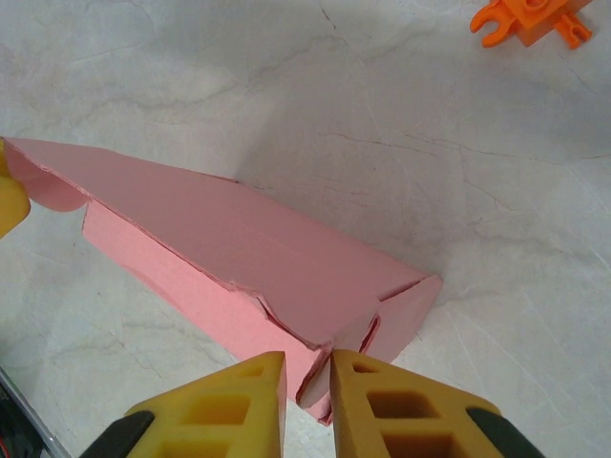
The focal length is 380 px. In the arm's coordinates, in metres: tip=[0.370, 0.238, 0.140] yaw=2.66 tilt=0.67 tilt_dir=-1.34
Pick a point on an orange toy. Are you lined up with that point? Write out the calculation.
Orange toy: at (529, 19)
Going straight down, the gripper lands at: (307, 371)
Error right in the image ≈ 0.056 m
Error up in the image ≈ 0.128 m
Image right, in the arm's axes = (cos(yaw), sin(yaw)) = (cos(2.66), sin(2.66)) = (-0.886, 0.463)
Image up, in the arm's axes = (-sin(yaw), cos(yaw)) = (-0.463, -0.886)
Move = error right · image right + error up · image up = 0.056 · (-0.886, 0.463) + 0.128 · (-0.463, -0.886) = (-0.109, -0.087) m
New position = tip + move = (0.370, 0.238) + (-0.109, -0.087) = (0.261, 0.151) m
Length of the move = √((-0.109)² + (-0.087)²) = 0.139 m
Lined up (within 0.02 m)? 0.139 ≥ 0.02, so no
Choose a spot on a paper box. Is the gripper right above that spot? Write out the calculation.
Paper box: at (268, 281)
Going straight down, the gripper lands at: (307, 371)
Error right in the image ≈ -0.015 m
Error up in the image ≈ 0.022 m
Image right, in the arm's axes = (cos(yaw), sin(yaw)) = (cos(2.66), sin(2.66)) = (-0.886, 0.463)
Image up, in the arm's axes = (-sin(yaw), cos(yaw)) = (-0.463, -0.886)
Move = error right · image right + error up · image up = -0.015 · (-0.886, 0.463) + 0.022 · (-0.463, -0.886) = (0.003, -0.026) m
New position = tip + move = (0.370, 0.238) + (0.003, -0.026) = (0.373, 0.212) m
Length of the move = √(0.003² + (-0.026)²) = 0.026 m
Lined up (within 0.02 m)? 0.026 ≥ 0.02, so no
